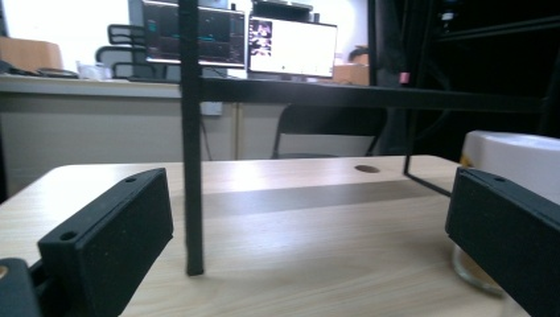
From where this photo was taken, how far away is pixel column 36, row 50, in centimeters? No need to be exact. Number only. 279
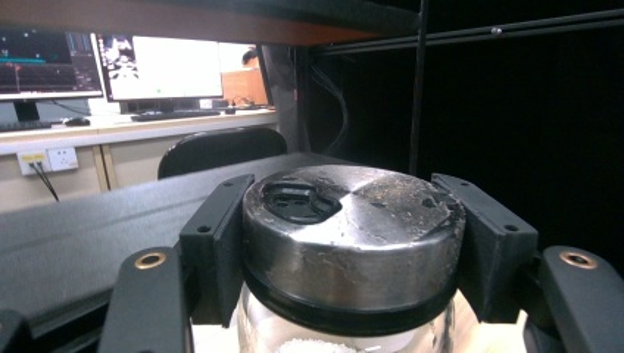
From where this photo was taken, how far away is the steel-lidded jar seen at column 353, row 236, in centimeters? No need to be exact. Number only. 7
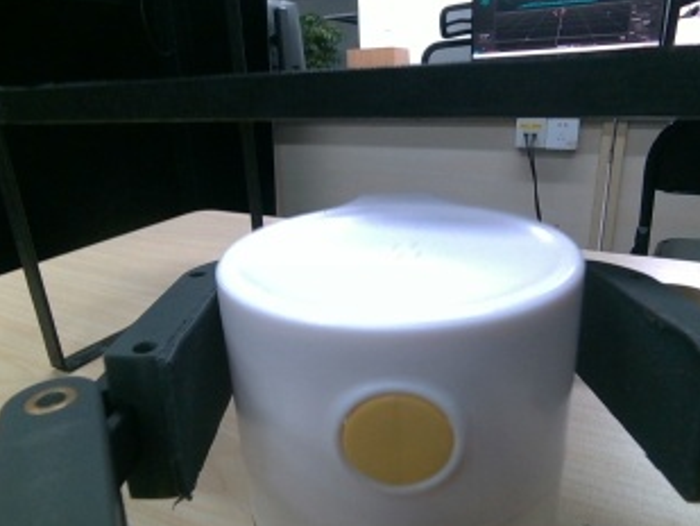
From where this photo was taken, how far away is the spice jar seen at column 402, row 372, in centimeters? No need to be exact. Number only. 6
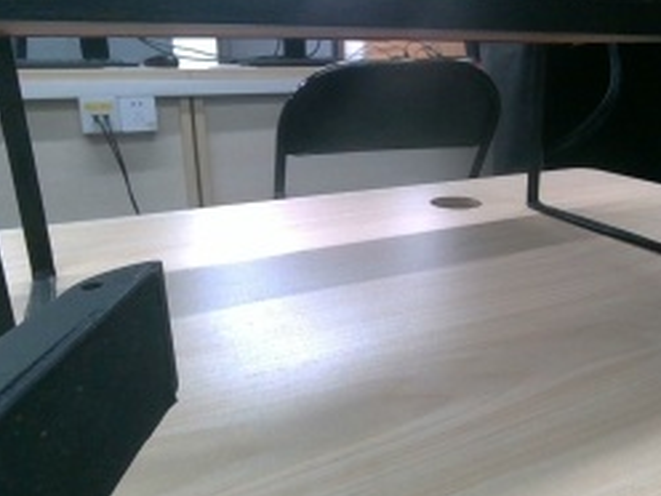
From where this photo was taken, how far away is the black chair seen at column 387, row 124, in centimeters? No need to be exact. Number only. 111
